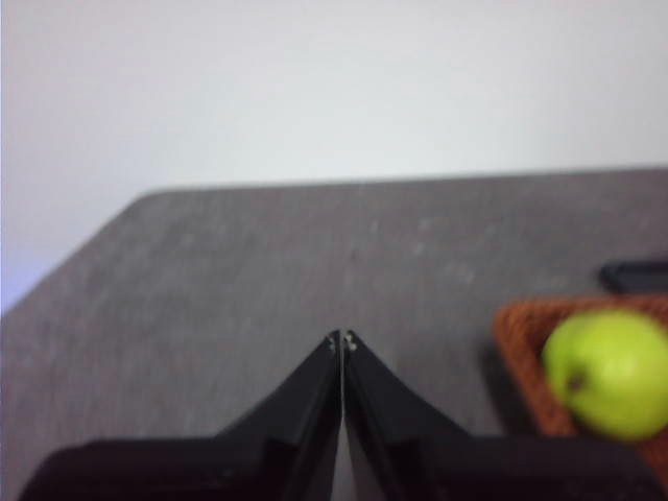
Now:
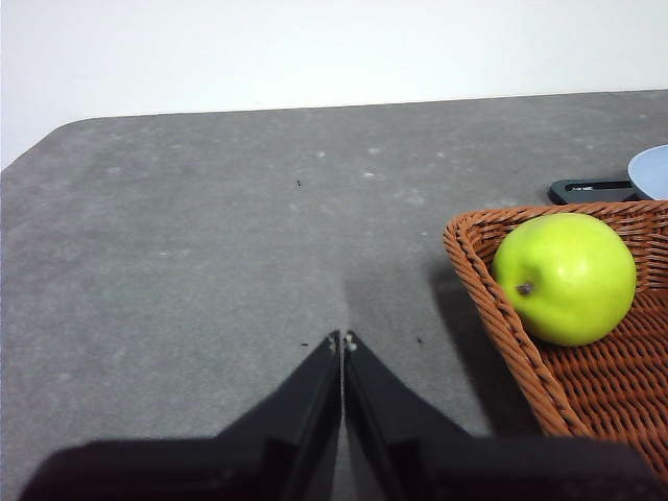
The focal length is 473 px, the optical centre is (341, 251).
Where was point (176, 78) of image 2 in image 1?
[245, 154]
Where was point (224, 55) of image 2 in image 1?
[288, 134]
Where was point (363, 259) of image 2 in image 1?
[414, 335]
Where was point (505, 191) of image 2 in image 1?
[555, 270]
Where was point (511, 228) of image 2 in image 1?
[560, 321]
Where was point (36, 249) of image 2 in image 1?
[118, 314]
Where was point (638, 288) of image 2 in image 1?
out of view
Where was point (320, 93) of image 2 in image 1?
[375, 167]
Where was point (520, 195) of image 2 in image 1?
[571, 274]
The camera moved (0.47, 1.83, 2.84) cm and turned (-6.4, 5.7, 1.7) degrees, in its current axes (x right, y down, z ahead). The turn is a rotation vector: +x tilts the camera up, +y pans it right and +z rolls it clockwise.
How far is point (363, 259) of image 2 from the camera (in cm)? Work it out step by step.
Match in image 1: (414, 335)
Lens distortion: small
Without the rotation = (414, 335) rotated by (6.4, -5.7, -1.7) degrees = (367, 279)
Shift in y = 279 - 259 = 20 px
Pixels from centre = 279 - 251 = 28 px
Depth = (focal length * move down - pixels from centre * move ahead) / shift = (473 * 1.83 - 28 * 2.84) / 20 = (865.59 - 79.52) / 20 = 786.07 / 20 = 39.3 cm
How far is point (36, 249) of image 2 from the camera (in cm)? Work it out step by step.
Match in image 1: (118, 314)
Lens distortion: small
Without the rotation = (118, 314) rotated by (6.4, -5.7, -1.7) degrees = (61, 270)
Shift in x = 61 - 36 = 25 px
Pixels from centre = 61 - 341 = -280 px
Depth = (focal length * move right - pixels from centre * move ahead) / shift = (473 * 0.47 - (-280) * 2.84) / 25 = (222.31 - (-795.2)) / 25 = 1017.51 / 25 = 40.7 cm
